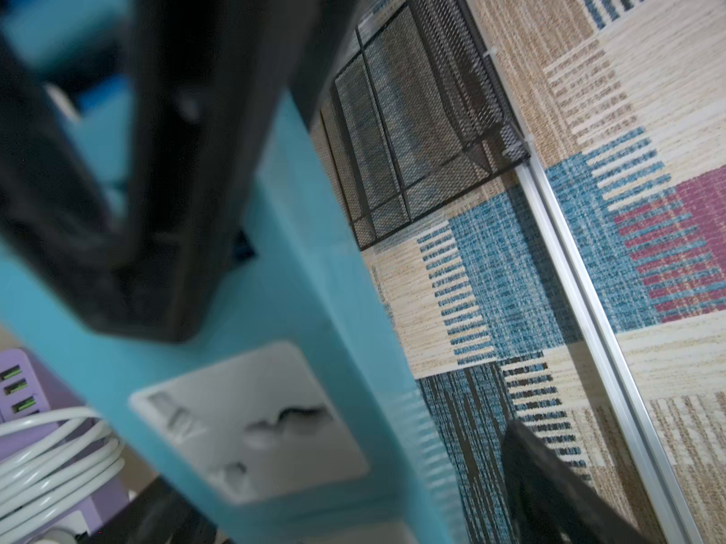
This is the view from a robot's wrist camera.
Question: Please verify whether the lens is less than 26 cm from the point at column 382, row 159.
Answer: Nope

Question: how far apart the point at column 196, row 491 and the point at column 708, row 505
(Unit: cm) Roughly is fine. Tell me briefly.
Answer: That's roughly 52 cm.

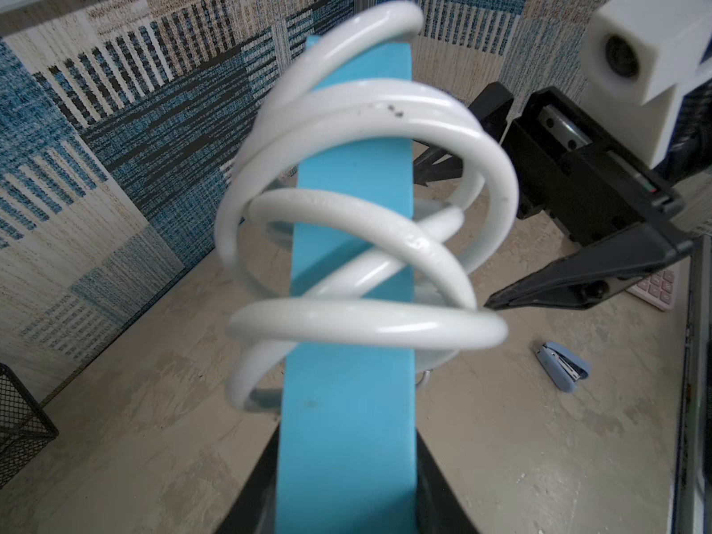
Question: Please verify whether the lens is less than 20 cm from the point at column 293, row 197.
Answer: Yep

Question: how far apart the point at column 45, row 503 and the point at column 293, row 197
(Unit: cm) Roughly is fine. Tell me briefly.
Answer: That's roughly 53 cm.

